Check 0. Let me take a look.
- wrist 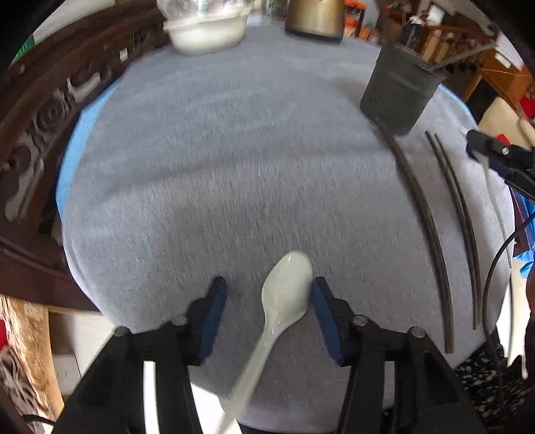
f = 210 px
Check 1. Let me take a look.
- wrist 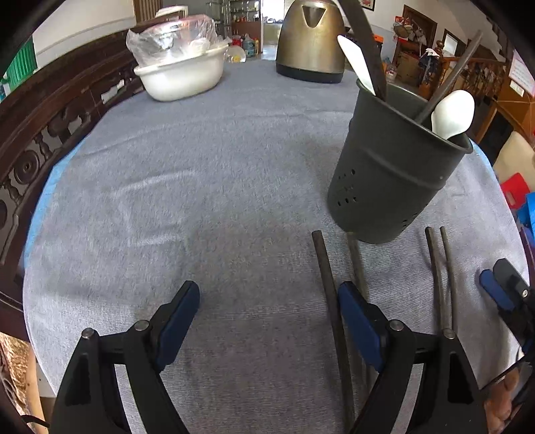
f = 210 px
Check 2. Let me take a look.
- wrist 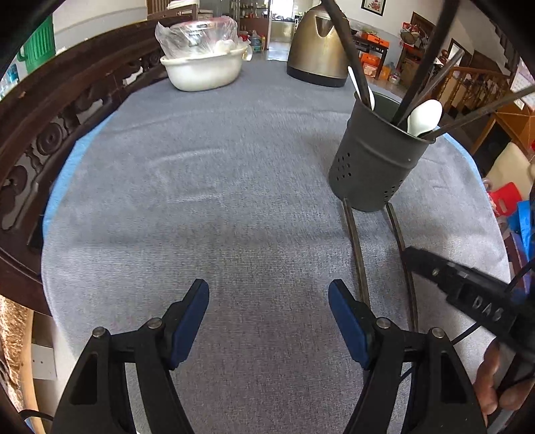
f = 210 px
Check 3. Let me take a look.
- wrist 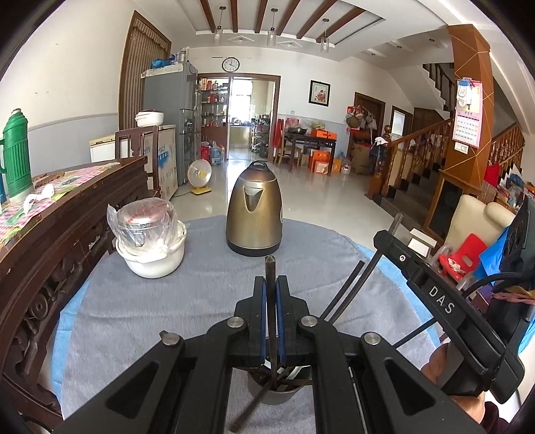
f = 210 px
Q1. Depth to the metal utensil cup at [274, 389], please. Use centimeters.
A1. ~17.8 cm

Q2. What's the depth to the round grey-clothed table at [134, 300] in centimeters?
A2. ~35.4 cm

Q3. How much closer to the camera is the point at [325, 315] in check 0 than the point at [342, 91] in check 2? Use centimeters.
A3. 28.8 cm

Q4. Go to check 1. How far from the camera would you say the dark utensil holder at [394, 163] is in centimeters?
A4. ~9.2 cm

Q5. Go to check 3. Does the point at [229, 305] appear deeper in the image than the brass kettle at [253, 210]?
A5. nope

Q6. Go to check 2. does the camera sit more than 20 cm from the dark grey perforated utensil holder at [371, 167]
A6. nope

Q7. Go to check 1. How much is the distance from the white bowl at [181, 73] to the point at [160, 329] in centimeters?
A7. ~38.4 cm

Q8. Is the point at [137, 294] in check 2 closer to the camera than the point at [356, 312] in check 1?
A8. nope

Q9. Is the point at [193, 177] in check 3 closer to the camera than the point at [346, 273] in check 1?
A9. nope

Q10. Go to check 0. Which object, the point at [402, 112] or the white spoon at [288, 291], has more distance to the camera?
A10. the point at [402, 112]

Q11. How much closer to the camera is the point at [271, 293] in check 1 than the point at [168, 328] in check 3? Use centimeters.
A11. 18.5 cm

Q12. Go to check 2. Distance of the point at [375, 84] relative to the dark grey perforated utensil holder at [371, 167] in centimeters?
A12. ~369.7 cm

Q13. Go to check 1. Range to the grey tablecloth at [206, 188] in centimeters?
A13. ~18.6 cm

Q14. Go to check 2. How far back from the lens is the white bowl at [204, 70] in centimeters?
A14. ~28.0 cm

